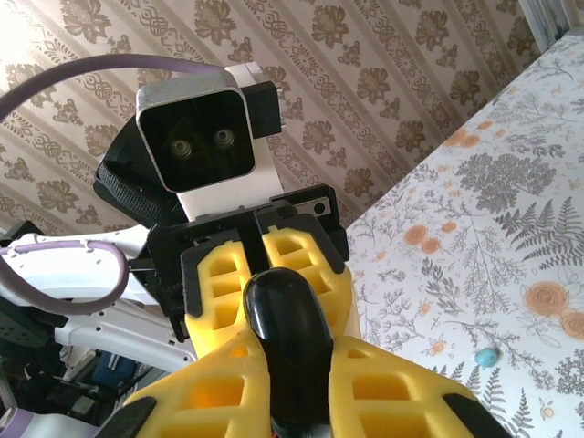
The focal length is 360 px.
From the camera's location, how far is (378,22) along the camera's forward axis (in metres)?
0.629

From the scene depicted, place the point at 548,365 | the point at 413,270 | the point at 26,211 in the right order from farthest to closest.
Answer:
the point at 26,211, the point at 413,270, the point at 548,365

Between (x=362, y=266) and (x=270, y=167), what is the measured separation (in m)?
0.471

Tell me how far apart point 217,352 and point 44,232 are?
763 mm

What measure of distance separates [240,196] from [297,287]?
0.324ft

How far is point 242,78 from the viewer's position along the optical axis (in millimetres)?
163

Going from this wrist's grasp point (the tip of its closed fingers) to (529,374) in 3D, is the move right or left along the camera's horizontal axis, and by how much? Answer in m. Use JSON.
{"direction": "right", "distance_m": 0.233}

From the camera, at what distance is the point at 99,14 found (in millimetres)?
544

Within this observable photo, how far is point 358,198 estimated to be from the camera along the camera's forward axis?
0.782 m

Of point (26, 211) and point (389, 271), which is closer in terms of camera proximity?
point (389, 271)

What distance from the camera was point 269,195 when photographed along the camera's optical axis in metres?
0.188

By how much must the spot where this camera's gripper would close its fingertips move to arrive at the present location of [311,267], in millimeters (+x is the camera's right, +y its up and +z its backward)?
(5, 17, -43)

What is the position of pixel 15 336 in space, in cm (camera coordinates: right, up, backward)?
(-32.1, -13.6, -40.6)

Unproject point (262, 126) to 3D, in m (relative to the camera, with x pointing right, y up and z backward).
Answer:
(-0.015, 0.042, -0.161)

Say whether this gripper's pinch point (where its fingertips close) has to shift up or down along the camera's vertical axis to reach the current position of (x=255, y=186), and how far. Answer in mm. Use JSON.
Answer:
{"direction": "up", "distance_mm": 52}

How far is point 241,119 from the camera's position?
0.144 metres

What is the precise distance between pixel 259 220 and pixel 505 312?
0.369 meters

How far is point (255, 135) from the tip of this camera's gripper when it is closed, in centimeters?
10.3

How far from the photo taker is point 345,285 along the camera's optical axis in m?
0.128

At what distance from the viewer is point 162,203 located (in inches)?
9.58

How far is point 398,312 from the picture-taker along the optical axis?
507mm

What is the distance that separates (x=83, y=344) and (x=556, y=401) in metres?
0.505

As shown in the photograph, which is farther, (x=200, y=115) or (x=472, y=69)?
(x=472, y=69)

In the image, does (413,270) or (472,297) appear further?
(413,270)

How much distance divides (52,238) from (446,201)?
21.30 inches

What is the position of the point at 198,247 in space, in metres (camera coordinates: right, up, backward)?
(-0.041, -0.012, -0.151)

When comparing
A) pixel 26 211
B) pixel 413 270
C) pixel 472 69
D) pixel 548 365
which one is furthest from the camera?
pixel 472 69
